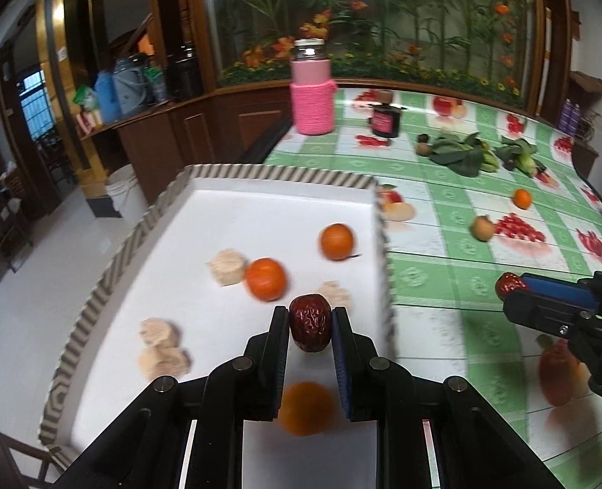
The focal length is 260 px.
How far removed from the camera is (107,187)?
1387 mm

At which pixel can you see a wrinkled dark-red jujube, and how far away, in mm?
(310, 322), 110 mm

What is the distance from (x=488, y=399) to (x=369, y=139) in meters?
0.432

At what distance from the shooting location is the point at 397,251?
235 millimetres

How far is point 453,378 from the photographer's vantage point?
0.210 feet

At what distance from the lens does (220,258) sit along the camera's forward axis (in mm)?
207

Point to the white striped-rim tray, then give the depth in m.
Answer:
(278,176), 0.281 m

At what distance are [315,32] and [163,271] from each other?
1235 mm

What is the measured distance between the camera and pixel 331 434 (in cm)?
12.4

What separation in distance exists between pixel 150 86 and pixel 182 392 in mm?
1609

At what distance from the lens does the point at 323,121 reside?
43.9 centimetres

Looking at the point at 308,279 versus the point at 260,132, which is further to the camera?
the point at 260,132

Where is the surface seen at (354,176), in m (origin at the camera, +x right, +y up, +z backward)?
(0.056, 0.073, -0.267)

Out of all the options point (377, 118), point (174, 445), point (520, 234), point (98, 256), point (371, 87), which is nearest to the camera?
point (174, 445)

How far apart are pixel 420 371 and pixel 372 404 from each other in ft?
0.370

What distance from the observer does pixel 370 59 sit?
1018mm

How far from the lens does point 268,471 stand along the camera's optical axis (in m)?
0.107

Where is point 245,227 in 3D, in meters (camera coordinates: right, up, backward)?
(-0.056, 0.017, -0.258)

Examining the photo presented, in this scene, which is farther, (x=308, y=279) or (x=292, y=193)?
(x=292, y=193)
